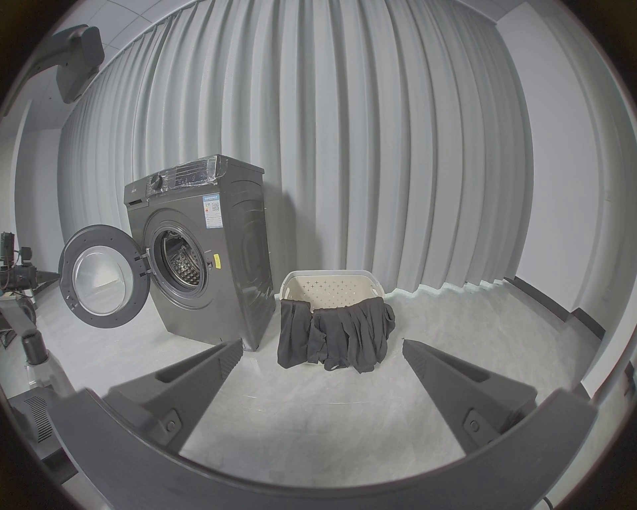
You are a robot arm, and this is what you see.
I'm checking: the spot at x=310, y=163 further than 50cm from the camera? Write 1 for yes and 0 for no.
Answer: 1
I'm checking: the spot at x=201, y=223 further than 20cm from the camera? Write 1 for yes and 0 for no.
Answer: 1
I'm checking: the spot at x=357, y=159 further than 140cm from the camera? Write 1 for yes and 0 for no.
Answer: 0
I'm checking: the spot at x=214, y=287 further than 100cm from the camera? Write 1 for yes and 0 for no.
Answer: 0
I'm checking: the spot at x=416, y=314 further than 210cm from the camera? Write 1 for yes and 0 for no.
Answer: 0
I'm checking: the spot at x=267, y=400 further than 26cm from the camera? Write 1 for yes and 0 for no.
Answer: 1
